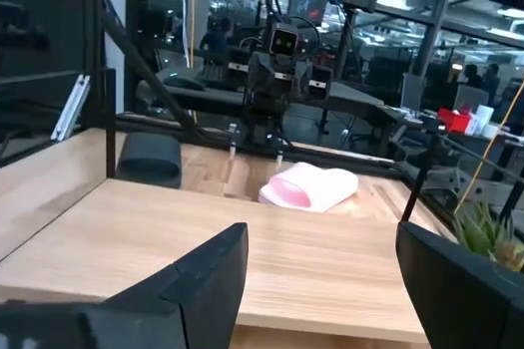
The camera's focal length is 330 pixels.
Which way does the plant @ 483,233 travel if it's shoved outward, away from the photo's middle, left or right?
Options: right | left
right
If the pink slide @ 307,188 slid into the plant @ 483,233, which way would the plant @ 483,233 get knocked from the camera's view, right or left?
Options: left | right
right
